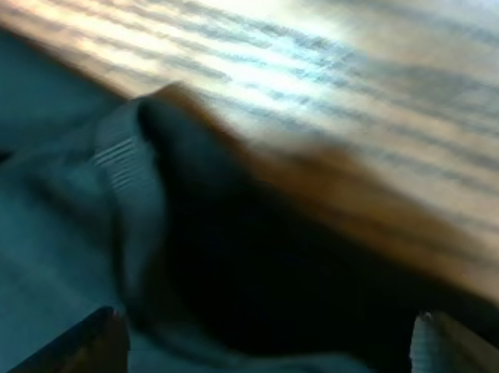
What left-right and up-down translation of the end effector aligns it with the black garment @ (21, 200), leaving depth alone?
Answer: Left 2.8 in / up 0.1 in.
how far forward along the approach axis is the black garment @ (21, 200) relative to the finger tips
Answer: 1.9 in.
